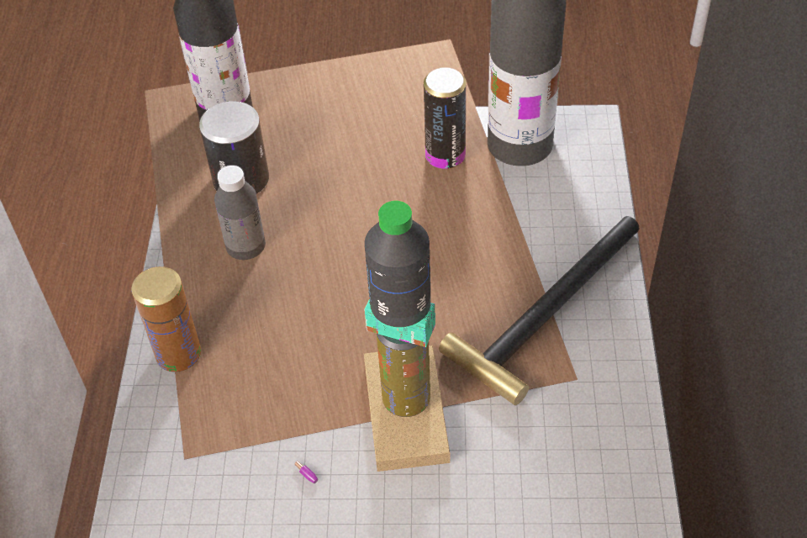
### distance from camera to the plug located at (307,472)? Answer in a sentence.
The plug located at (307,472) has a depth from the camera of 1.22 m.

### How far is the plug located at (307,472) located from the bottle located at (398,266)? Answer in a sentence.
The distance from the plug located at (307,472) to the bottle located at (398,266) is 0.30 m.

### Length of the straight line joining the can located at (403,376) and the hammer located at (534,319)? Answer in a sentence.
The can located at (403,376) and the hammer located at (534,319) sit about 0.21 m from each other.

